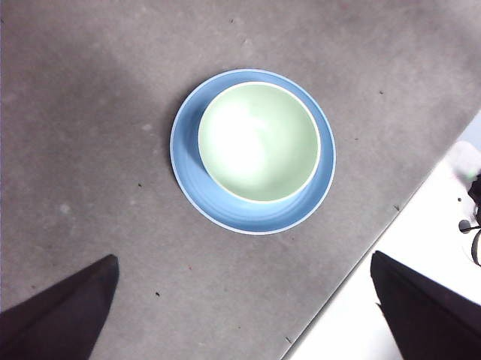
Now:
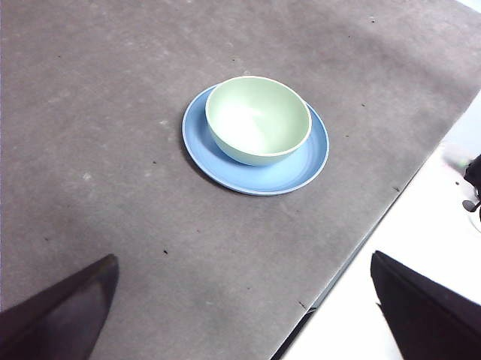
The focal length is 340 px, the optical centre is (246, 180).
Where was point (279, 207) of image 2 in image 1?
[274, 235]
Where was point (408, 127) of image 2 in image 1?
[425, 125]
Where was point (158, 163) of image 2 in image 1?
[143, 186]
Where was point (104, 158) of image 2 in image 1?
[81, 183]
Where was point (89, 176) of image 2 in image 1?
[68, 208]
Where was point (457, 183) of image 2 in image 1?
[459, 199]
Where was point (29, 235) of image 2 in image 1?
[14, 283]
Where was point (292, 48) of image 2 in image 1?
out of view
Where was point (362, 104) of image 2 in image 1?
[380, 91]
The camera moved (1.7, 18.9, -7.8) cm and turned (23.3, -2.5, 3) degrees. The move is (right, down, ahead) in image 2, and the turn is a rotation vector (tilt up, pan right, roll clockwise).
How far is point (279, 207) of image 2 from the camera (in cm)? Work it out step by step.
Match in image 1: (274, 235)
Lens distortion: small
With the camera's turn undone = (274, 235) rotated by (-23.3, 2.5, -3) degrees = (303, 395)
Shift in y = 395 - 207 = 188 px
Pixels from centre = 395 - 180 = 215 px
Depth = (focal length * move down - pixels from centre * move ahead) / shift = (340 * 18.9 - 215 * (-7.8)) / 188 = (6426 - (-1677)) / 188 = 8103 / 188 = 43.1 cm
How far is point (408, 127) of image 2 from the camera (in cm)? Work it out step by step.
Match in image 1: (425, 125)
Lens distortion: small
With the camera's turn undone = (425, 125) rotated by (-23.3, 2.5, -3) degrees = (447, 256)
Shift in y = 256 - 127 = 129 px
Pixels from centre = 256 - 180 = 76 px
Depth = (focal length * move down - pixels from centre * move ahead) / shift = (340 * 18.9 - 76 * (-7.8)) / 129 = (6426 - (-592.8)) / 129 = 7018.8 / 129 = 54.4 cm
